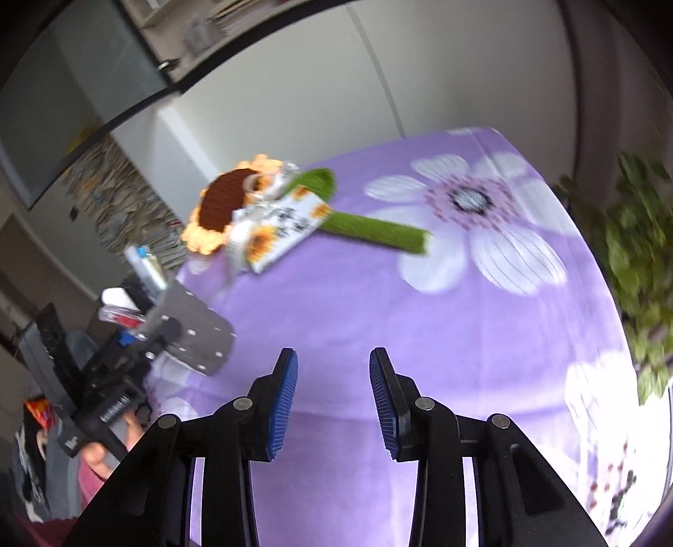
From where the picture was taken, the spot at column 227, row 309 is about 0.289 metres away.
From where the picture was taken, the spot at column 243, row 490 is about 0.044 metres away.
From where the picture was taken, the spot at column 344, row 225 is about 0.262 metres away.
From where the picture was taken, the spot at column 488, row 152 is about 0.278 metres away.
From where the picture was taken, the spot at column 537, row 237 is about 0.182 metres away.
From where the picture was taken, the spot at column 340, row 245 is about 0.277 metres away.
